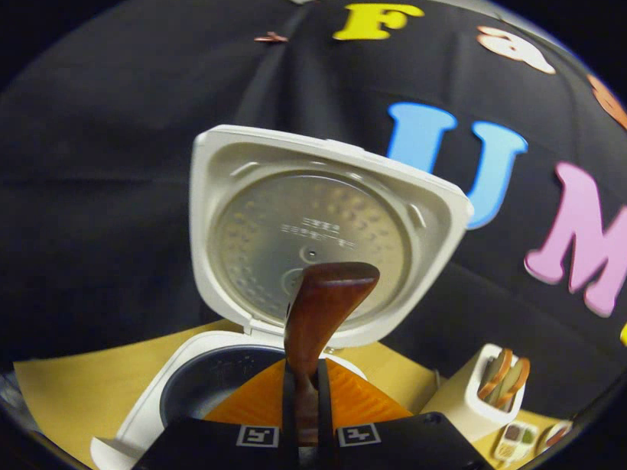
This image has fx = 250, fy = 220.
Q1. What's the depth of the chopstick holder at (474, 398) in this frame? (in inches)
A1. 8.5

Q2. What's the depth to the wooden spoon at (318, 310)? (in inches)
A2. 3.5

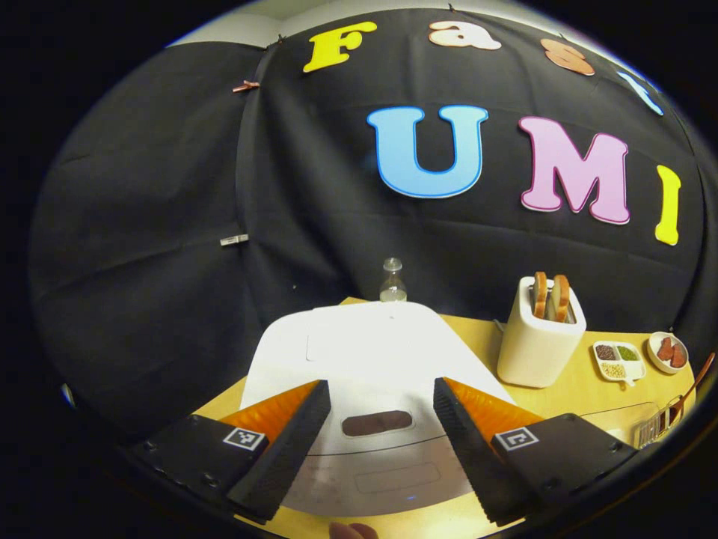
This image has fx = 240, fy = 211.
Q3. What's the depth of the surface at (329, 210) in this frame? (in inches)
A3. 27.2

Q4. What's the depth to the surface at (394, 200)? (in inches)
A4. 24.2

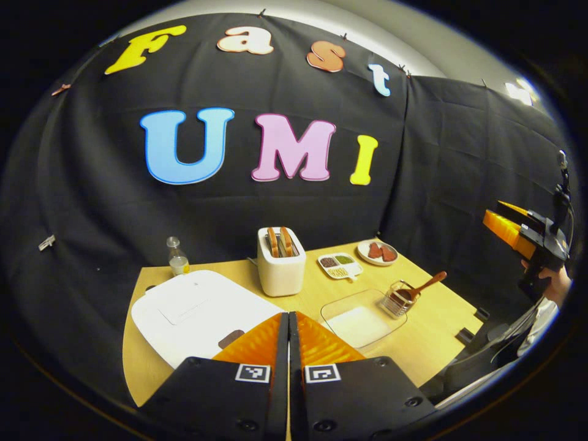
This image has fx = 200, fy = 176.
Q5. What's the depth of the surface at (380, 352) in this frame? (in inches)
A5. 14.5

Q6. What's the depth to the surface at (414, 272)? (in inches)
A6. 29.1

